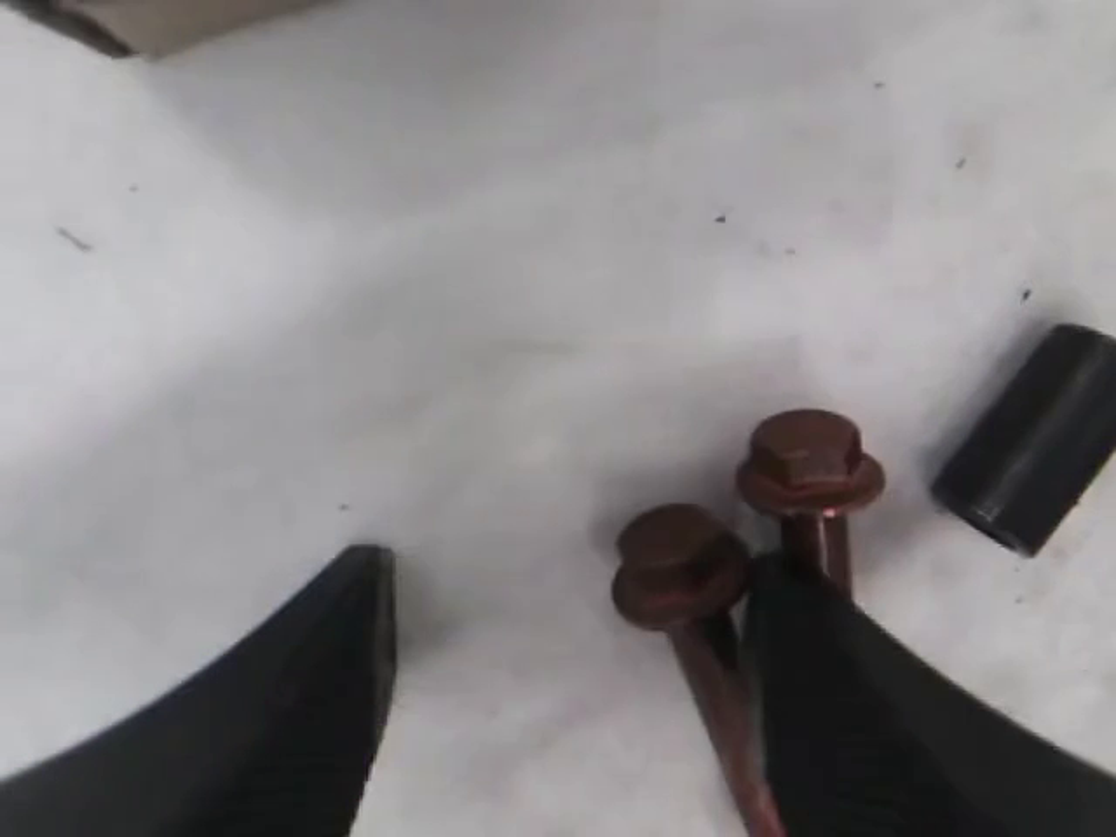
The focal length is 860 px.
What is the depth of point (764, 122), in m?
0.127
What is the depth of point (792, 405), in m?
0.138
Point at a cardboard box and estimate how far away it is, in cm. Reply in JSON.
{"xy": [117, 27], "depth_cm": 9.2}
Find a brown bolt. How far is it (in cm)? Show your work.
Location: (808, 471)
Opposite edges: (740, 471), (858, 508)
Size in pixels = √((858 - 740)² + (508 - 471)²) = 124 px
Actual size ≈ 1.7 cm
Depth = focal length · actual size / size in pixels = 860 · 1.7 / 124 = 11.8 cm
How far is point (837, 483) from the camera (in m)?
0.123
